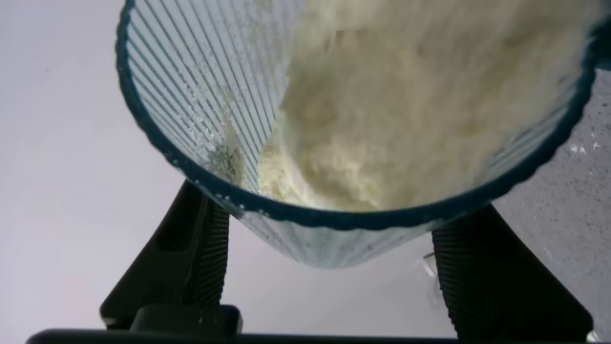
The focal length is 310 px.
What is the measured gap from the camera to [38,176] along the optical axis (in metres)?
0.540

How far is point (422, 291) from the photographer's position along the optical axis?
1.209 m

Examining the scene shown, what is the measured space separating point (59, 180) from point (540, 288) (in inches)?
27.30

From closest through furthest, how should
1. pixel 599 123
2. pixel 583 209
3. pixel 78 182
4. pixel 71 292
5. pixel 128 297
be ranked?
pixel 128 297 → pixel 599 123 → pixel 583 209 → pixel 78 182 → pixel 71 292

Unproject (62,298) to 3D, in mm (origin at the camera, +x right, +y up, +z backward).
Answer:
(-566, -305, -729)

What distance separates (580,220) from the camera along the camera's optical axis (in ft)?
1.085

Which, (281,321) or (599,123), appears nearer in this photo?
(599,123)

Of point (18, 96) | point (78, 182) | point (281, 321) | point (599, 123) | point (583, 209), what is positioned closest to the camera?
point (599, 123)

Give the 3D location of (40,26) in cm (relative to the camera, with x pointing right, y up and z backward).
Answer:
(-35.2, 19.6, -41.5)

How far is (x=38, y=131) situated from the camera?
1.632 ft

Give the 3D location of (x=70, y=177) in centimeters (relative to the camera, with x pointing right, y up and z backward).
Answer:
(-42.1, -1.2, -56.1)

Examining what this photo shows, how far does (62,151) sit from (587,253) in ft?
2.551

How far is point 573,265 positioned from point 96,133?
0.746 metres

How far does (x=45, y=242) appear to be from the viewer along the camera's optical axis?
2.046ft

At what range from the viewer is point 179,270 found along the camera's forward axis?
0.078 metres

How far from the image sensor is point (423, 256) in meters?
1.150

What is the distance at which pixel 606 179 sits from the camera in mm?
262

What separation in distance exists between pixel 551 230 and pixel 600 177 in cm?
17.0

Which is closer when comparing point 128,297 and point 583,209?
point 128,297

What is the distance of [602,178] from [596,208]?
0.051 meters

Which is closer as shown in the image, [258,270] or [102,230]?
[102,230]

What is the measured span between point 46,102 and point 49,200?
202 mm

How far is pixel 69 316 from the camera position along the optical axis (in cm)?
76.8
